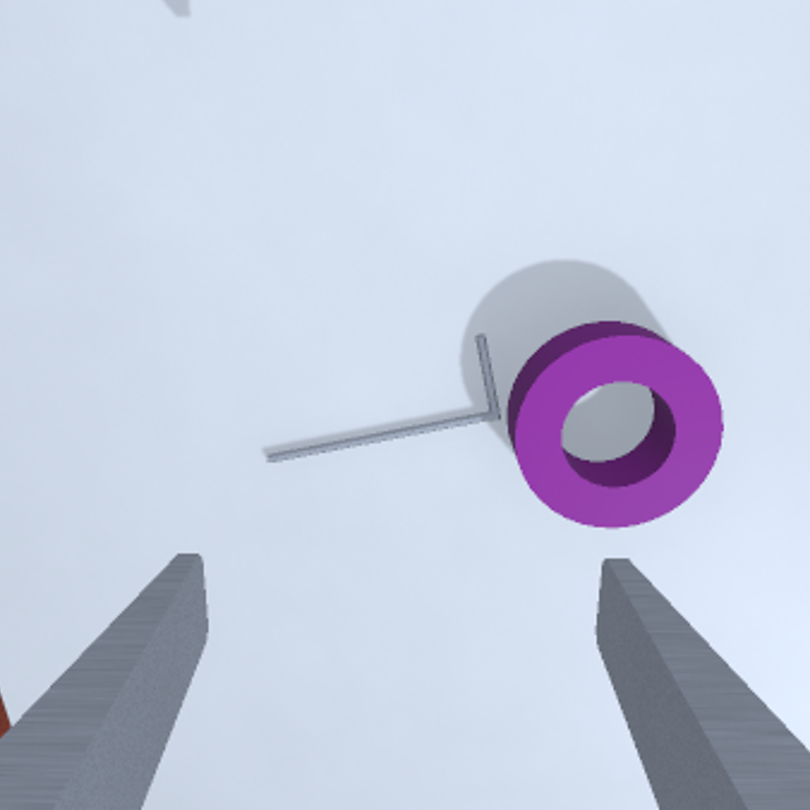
1. Gripper needs to face the point at (x=557, y=15). What's the shift across and up/down in inches? Answer in JSON. Use signs: + is right and up.
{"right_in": 1.6, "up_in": 4.1}
2. Tell me whether the jaws would still fall short of the hex key once pushed 1.8 in along their axis. Answer in JSON.
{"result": true}
3. How far is the hex key displaced sideways from the gripper fingers in inches? Answer in JSON. Use signs: + is right.
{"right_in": 0.1}
4. Under 10 in from my fingertips to the roll of tape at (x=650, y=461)? Answer in JSON.
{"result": true}
5. How far in front of the tool tip does the point at (x=557, y=15) sit along the tool axis, ignoring sideways offset in inches? Answer in JSON.
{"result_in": 4.3}
